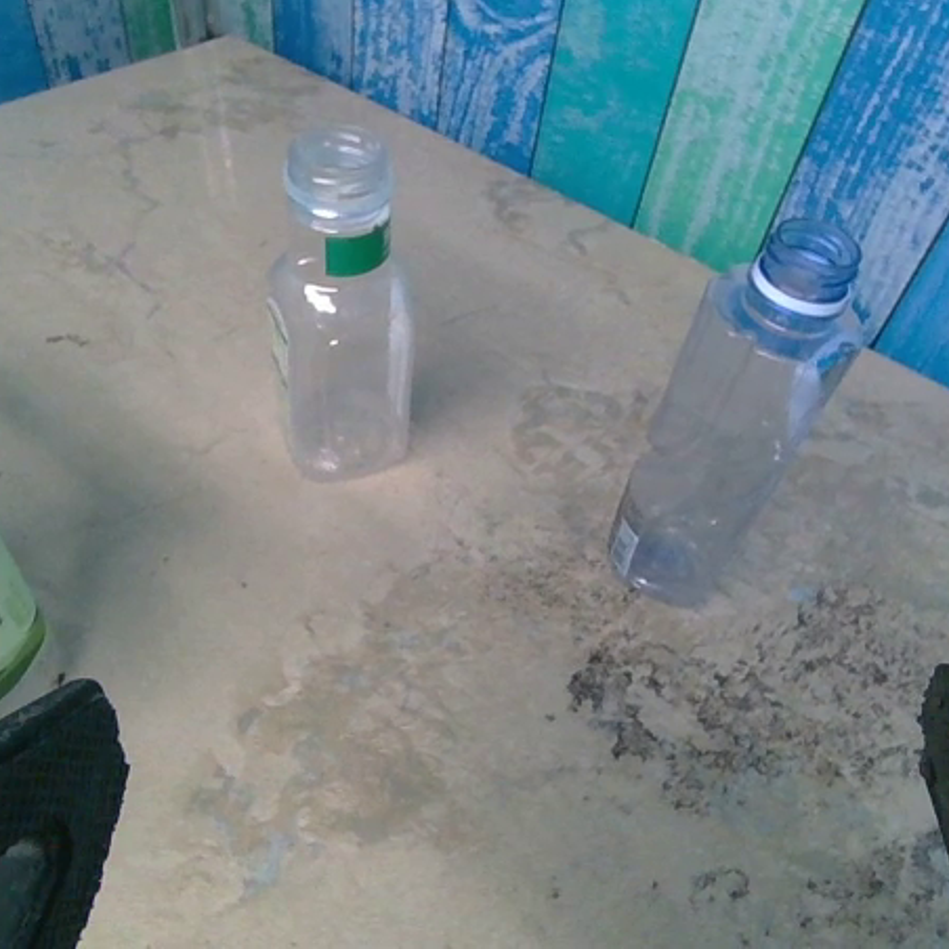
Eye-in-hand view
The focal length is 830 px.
### depth from camera for the bottle at x=773, y=339
(Unit: cm) Round it.
27

### What's the grasp width for the bottle at x=773, y=339 in cm? Round it.
5

